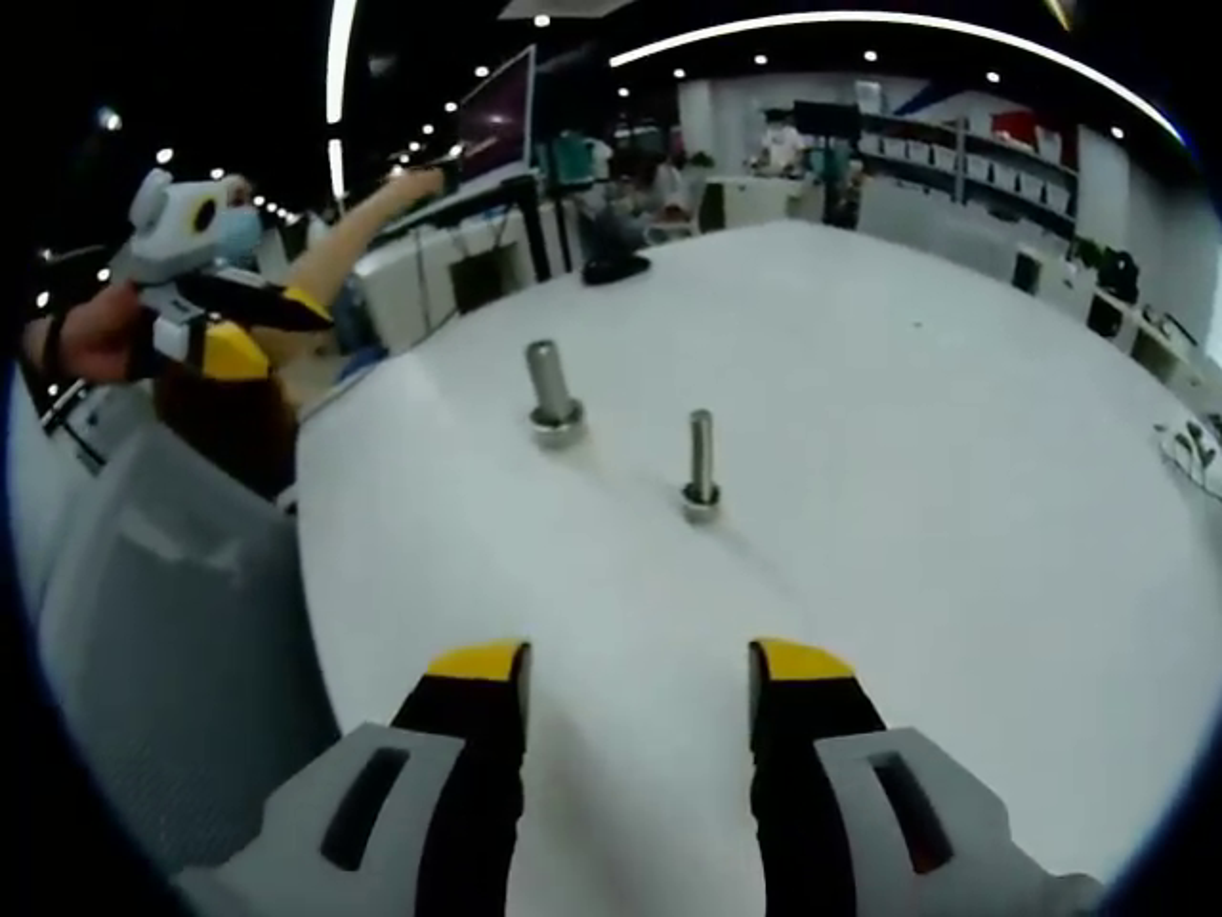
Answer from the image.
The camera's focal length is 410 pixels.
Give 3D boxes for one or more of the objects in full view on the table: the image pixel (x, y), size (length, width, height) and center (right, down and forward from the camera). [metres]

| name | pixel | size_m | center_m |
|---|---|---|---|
| silver metal bolt | [701, 495] | [0.017, 0.010, 0.060] | [0.041, 0.008, 0.181] |

